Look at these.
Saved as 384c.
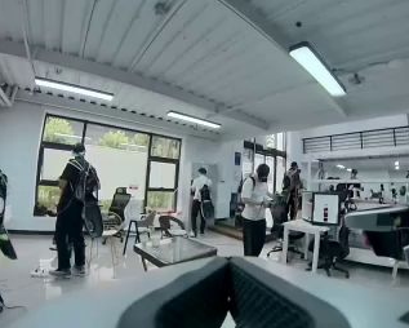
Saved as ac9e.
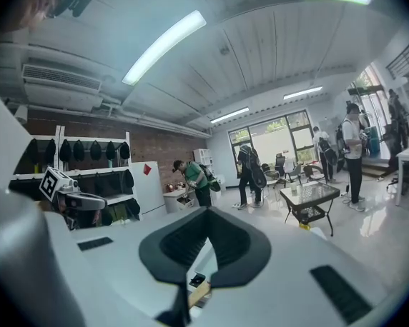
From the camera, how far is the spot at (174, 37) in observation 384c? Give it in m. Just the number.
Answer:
1.96
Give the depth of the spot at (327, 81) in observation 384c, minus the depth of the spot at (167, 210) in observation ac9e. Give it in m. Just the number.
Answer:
-0.55
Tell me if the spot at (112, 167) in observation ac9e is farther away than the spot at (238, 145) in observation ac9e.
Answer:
No.
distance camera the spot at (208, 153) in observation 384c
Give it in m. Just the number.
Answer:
5.54
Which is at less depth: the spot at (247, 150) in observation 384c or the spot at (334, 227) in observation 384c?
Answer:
spot at (334, 227) in observation 384c
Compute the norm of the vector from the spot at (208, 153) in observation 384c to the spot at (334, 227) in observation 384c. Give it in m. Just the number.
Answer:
3.81
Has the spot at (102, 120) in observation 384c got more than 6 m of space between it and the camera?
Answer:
No.
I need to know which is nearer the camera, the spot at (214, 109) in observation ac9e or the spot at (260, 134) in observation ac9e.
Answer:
spot at (214, 109) in observation ac9e
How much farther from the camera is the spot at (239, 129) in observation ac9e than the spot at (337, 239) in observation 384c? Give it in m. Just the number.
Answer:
2.03
